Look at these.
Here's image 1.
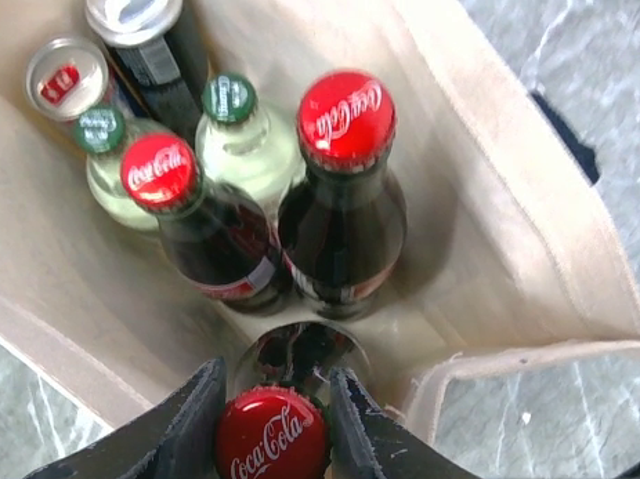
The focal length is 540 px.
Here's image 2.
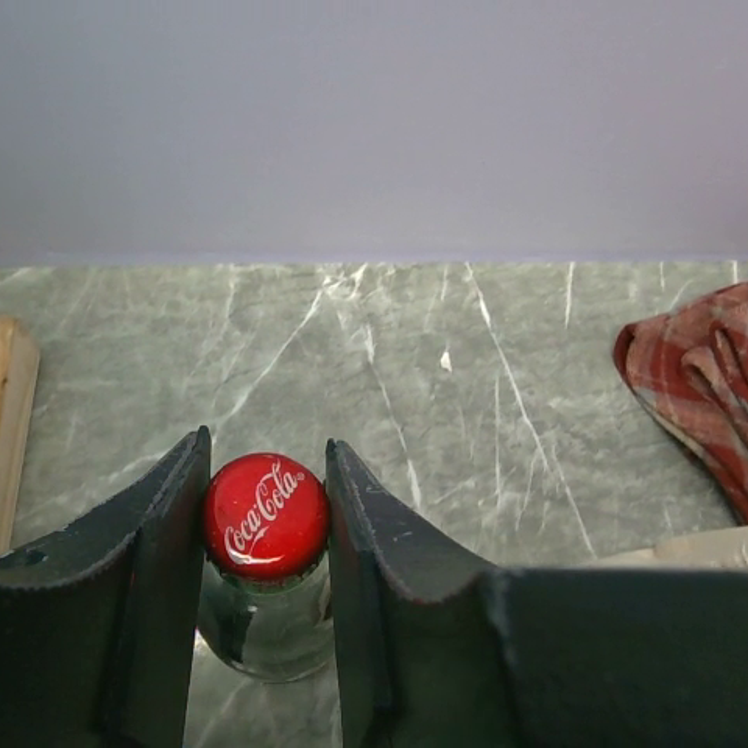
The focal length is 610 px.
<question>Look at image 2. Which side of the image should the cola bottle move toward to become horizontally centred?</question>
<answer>right</answer>
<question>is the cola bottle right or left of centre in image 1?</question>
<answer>left</answer>
